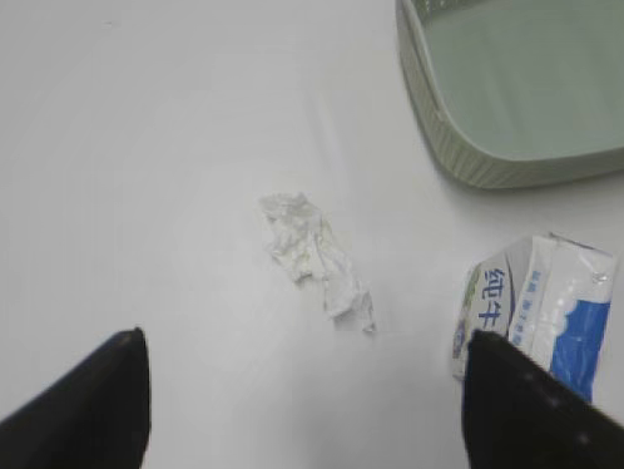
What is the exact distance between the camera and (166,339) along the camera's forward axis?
0.367m

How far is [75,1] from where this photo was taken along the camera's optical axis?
1.362 feet

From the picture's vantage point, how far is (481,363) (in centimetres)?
10.9

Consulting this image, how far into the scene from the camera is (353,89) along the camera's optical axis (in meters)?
0.396

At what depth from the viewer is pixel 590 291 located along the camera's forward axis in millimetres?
261

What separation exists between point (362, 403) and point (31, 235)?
0.744 ft

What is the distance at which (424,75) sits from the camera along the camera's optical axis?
31.4 cm

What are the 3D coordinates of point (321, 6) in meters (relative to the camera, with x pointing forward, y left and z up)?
(0.409, -0.006, 0.153)

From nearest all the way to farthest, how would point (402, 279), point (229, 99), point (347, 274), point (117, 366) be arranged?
point (117, 366) → point (347, 274) → point (402, 279) → point (229, 99)

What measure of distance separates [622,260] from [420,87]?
0.523 feet

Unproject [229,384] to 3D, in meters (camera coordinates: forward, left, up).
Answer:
(0.360, 0.048, -0.087)

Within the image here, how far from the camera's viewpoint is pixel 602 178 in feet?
1.244

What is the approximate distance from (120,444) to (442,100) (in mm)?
232

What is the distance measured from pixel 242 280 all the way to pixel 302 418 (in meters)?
0.087

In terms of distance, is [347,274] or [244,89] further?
[244,89]

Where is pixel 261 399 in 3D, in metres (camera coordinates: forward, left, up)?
(0.358, 0.029, -0.095)

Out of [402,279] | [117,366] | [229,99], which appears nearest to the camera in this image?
[117,366]

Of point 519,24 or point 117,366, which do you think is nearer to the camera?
point 117,366

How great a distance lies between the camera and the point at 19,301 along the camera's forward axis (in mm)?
374

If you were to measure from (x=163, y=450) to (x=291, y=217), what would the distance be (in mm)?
151

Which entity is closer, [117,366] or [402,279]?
[117,366]

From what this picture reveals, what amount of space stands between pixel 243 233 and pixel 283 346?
73 millimetres

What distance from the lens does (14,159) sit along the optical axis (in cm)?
39.3
